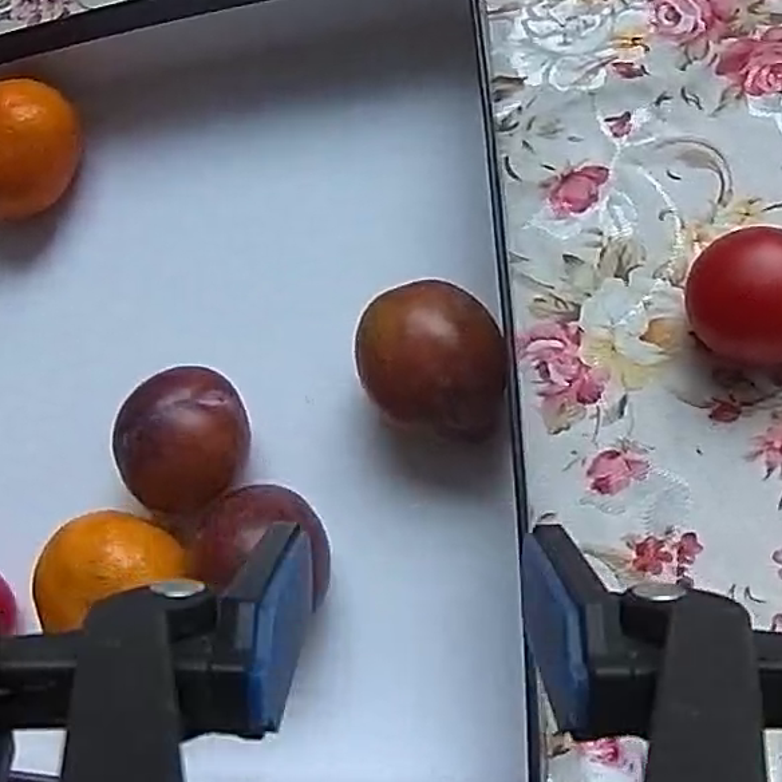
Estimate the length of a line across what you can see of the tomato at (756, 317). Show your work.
Actual size ≈ 3.4 cm
Endpoints: (747, 372), (773, 227)
Size in the image = sqrt((773 - 747)^2 + (372 - 227)^2) = 147 px
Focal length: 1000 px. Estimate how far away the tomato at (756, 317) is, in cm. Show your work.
Depth = focal length * actual size / size in the image = 1000 * 3.4 / 147 = 23.1 cm
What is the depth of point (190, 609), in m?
0.094
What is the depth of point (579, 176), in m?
0.266
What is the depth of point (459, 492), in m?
0.242
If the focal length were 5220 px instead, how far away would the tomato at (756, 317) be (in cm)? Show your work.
Depth = focal length * actual size / size in the image = 5220 * 3.4 / 147 = 120.7 cm
